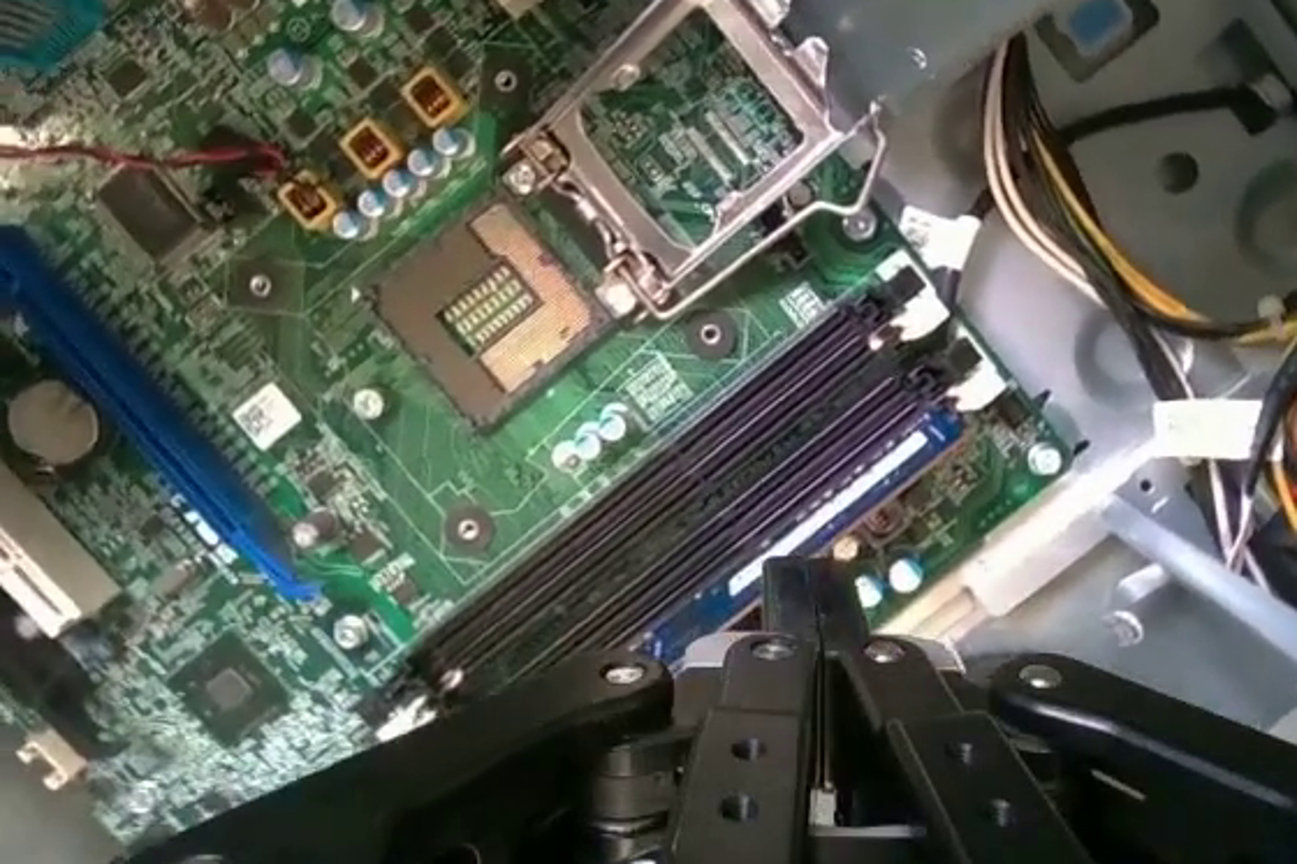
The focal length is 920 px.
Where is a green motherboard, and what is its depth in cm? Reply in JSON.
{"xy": [281, 304], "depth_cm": 21.4}
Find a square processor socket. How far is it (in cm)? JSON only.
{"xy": [480, 302], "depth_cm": 21.5}
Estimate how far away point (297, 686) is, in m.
0.22
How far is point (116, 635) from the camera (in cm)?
22.0
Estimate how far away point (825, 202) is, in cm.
19.5
